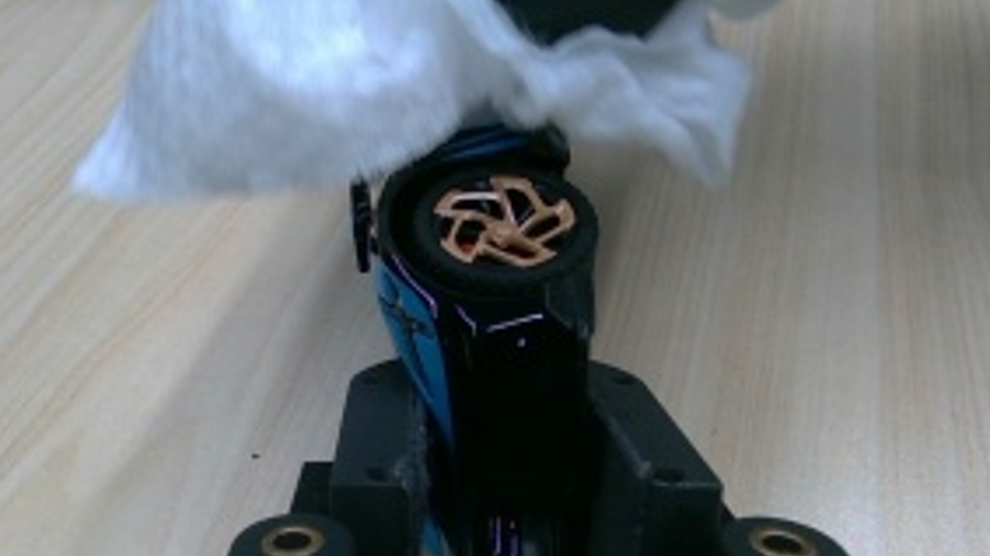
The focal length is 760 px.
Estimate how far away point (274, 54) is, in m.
0.081
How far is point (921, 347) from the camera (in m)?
0.151
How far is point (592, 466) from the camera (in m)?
0.085
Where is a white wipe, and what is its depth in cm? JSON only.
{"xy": [323, 57], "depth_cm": 8.2}
